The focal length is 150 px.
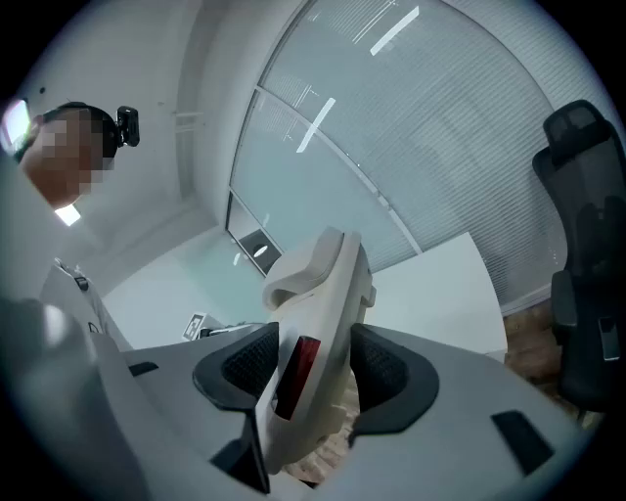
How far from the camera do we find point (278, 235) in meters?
1.36

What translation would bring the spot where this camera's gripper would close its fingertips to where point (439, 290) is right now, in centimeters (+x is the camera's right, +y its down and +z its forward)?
(47.7, 10.1, 33.7)

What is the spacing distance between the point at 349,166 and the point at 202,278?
2.13m

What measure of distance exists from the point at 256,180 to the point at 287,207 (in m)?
0.39

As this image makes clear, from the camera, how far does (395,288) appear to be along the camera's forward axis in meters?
0.66

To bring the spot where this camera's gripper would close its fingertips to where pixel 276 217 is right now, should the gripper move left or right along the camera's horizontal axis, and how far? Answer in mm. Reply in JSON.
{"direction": "left", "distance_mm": 324}

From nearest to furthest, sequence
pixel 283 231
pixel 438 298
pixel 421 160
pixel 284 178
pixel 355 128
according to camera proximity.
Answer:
pixel 438 298 → pixel 421 160 → pixel 355 128 → pixel 284 178 → pixel 283 231

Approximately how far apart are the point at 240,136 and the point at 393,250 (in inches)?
58.47

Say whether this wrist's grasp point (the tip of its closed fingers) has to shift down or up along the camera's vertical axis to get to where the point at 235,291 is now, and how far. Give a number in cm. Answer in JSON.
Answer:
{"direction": "down", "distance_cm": 53.2}

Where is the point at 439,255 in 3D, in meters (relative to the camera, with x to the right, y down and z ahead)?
(0.571, 0.032, 0.552)

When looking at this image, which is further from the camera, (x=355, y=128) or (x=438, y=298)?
(x=355, y=128)

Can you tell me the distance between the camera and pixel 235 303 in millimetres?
1800

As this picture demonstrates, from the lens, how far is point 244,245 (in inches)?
85.68

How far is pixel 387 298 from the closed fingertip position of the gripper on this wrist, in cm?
68.0

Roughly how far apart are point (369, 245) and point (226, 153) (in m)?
1.57

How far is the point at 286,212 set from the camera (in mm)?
1179

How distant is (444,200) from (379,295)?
0.59 m

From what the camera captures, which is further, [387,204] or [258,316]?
[258,316]

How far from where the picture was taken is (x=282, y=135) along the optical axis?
85.0 cm

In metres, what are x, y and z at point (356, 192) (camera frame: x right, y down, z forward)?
(0.247, -0.327, 0.806)

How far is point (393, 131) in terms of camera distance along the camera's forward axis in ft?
1.78

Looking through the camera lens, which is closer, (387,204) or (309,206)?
(387,204)

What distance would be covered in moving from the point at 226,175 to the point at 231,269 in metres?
1.25

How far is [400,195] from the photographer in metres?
0.68

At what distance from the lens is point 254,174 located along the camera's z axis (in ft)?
3.79

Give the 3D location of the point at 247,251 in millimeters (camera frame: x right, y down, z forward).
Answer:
(-1010, 48, 2155)

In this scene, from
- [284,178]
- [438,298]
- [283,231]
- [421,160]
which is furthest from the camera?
[283,231]
